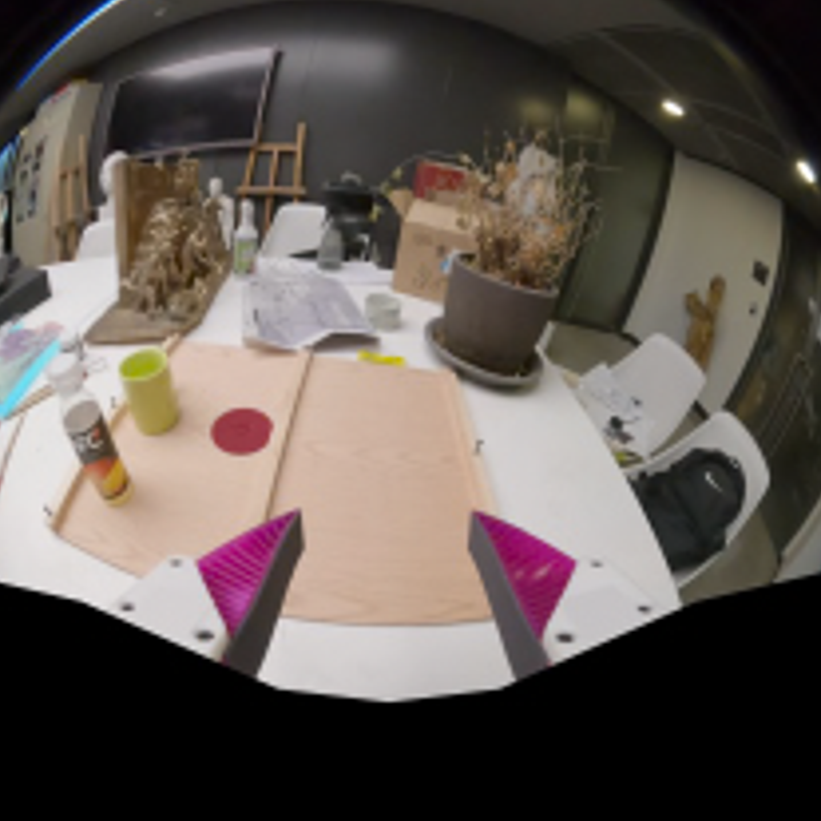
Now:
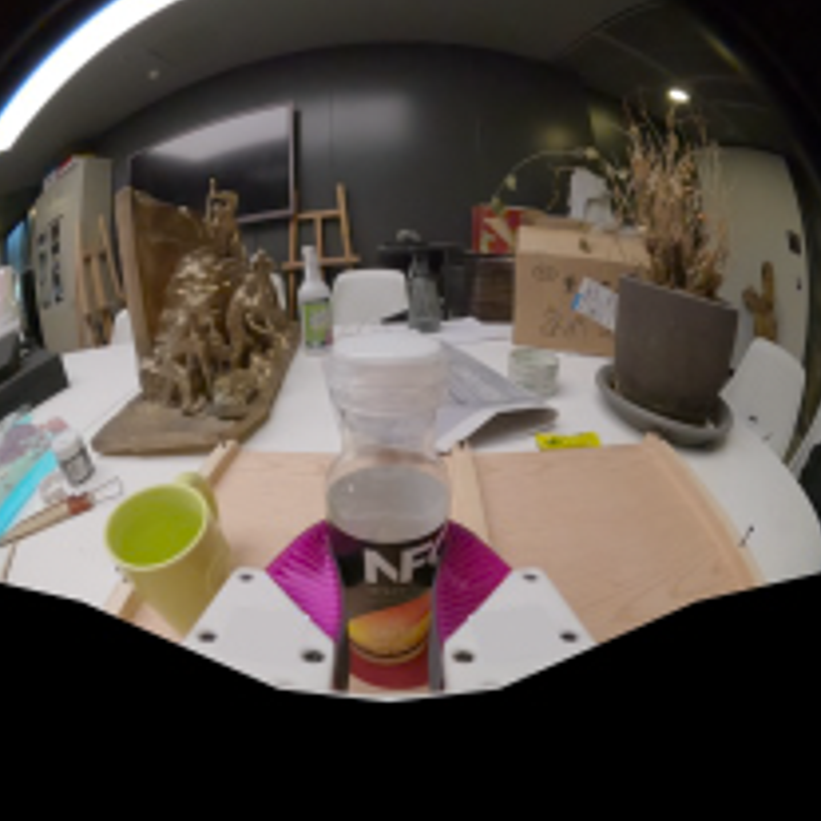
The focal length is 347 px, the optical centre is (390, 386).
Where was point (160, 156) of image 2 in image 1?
[147, 83]
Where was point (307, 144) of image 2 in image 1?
[282, 81]
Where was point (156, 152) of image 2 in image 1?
[144, 79]
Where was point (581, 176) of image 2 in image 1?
[532, 152]
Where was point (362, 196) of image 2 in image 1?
[321, 135]
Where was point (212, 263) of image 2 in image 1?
[176, 212]
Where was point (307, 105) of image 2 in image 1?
[291, 45]
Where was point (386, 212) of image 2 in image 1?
[340, 151]
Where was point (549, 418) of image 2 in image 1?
[375, 343]
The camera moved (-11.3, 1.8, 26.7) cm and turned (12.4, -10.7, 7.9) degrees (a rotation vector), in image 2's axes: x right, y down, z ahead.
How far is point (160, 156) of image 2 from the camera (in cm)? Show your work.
In image 1: (147, 83)
Lens distortion: too large to triangulate
Estimated depth ≈ 175.1 cm
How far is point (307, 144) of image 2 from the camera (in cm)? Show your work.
In image 1: (282, 81)
Lens distortion: too large to triangulate
Estimated depth ≈ 189.2 cm
